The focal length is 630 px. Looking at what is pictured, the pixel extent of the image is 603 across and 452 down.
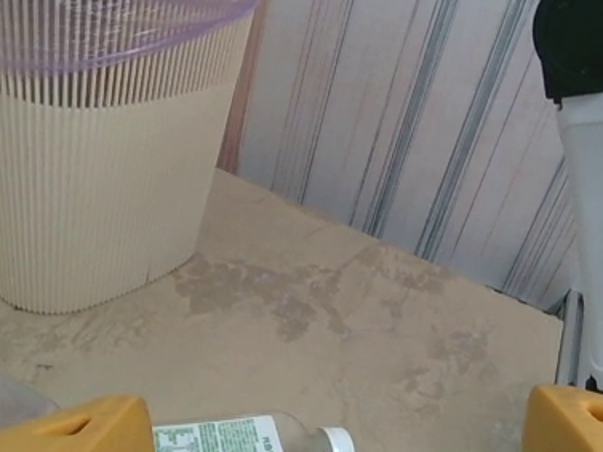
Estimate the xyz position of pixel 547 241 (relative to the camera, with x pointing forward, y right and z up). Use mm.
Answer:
(726, 291, -19)

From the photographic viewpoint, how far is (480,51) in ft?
2.19

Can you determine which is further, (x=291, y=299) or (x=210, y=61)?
(x=291, y=299)

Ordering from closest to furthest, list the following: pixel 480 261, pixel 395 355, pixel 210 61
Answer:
pixel 210 61 < pixel 395 355 < pixel 480 261

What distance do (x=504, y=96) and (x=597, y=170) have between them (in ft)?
1.22

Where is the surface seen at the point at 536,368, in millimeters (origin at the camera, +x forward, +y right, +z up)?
(608, 230, -139)

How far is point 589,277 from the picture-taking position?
1.193ft

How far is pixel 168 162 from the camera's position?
51.5cm

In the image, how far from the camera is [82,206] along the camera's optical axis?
0.48 metres

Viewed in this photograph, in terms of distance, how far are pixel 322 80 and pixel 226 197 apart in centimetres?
18.7

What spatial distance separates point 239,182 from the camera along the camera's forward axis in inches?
30.82

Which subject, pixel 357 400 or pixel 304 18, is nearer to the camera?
pixel 357 400

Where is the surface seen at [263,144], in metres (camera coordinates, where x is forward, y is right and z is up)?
(0.844, -0.052, 0.111)

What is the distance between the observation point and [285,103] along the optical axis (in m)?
0.80

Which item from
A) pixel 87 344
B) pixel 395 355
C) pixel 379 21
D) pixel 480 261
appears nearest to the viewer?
pixel 87 344

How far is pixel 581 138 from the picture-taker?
327mm

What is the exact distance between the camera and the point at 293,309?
1.993 ft

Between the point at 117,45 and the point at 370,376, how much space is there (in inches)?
13.43

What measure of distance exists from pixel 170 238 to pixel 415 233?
1.130ft

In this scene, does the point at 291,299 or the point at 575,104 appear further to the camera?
the point at 291,299

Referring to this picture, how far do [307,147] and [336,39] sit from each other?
149mm

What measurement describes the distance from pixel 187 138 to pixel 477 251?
0.42m

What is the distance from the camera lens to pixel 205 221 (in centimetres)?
69.6
